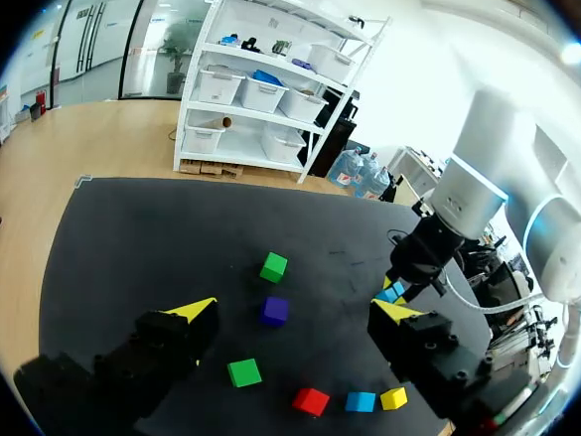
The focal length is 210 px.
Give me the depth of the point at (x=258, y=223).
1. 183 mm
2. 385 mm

2.

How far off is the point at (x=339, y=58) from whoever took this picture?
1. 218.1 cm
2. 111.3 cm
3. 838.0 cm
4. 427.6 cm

2.

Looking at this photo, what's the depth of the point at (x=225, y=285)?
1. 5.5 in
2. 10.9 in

2.

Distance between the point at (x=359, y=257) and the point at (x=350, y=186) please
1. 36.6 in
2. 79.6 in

2.

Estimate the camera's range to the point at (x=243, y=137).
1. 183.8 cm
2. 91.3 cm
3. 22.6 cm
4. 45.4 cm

1.

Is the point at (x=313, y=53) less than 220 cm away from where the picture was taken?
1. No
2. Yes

2.

